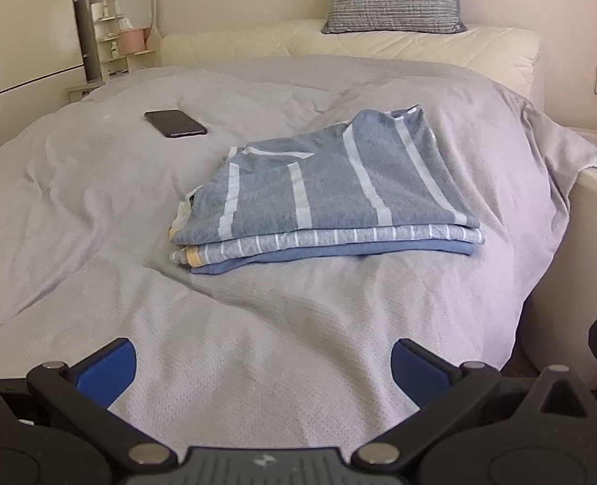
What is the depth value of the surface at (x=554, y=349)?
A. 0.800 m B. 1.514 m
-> A
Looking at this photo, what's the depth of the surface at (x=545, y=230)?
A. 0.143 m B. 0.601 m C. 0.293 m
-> B
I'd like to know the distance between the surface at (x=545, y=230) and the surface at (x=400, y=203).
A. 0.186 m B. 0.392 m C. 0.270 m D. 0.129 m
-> B
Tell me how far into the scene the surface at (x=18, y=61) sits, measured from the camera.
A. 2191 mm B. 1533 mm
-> B
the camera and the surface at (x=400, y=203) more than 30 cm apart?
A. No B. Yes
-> B
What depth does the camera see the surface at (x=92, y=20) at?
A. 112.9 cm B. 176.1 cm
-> B
